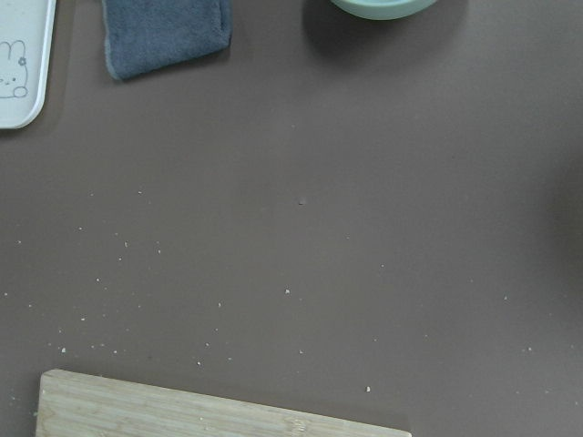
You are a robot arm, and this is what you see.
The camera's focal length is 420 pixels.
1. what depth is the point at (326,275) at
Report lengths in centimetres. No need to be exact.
Approximately 35 centimetres.
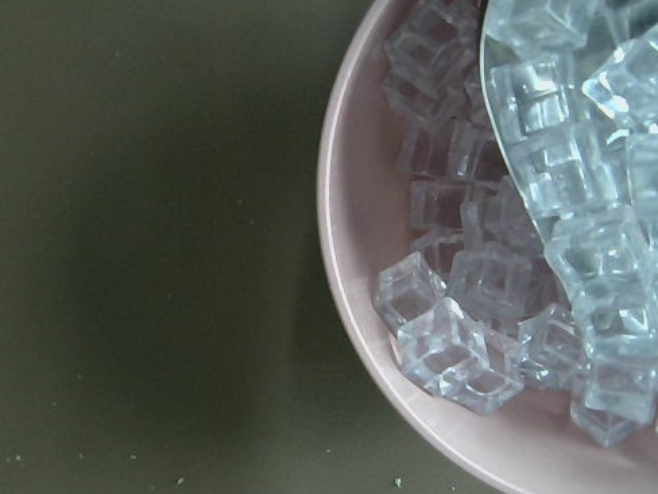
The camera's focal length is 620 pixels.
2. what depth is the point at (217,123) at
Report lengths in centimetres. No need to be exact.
Approximately 28 centimetres.
